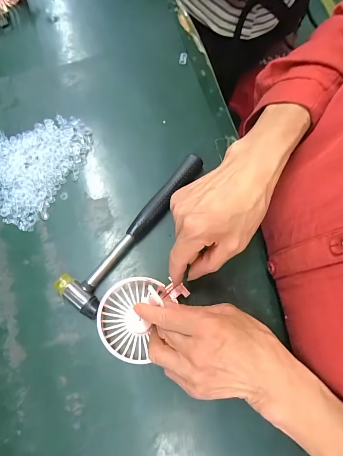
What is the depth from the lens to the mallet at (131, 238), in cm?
35.0
